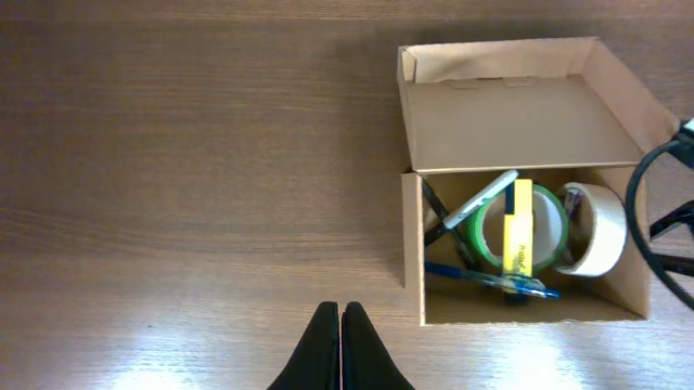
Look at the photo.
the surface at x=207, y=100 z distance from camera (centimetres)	40.3
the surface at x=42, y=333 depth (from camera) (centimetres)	42.5
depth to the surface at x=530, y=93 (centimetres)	35.5
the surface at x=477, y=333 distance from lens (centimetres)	40.3
